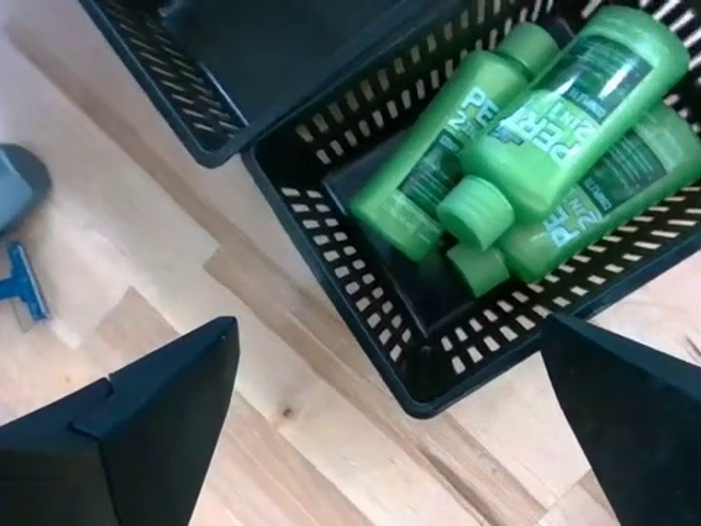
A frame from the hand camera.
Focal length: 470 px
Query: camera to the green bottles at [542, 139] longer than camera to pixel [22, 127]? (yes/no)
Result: no
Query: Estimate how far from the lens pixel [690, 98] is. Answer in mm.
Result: Somewhere near 167 mm.
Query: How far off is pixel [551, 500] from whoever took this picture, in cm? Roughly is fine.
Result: I'd say 20 cm.
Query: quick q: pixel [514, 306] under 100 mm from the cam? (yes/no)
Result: no
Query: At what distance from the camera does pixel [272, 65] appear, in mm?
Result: About 215 mm from the camera.
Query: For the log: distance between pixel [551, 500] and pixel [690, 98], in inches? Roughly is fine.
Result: About 7 in, straight-line.
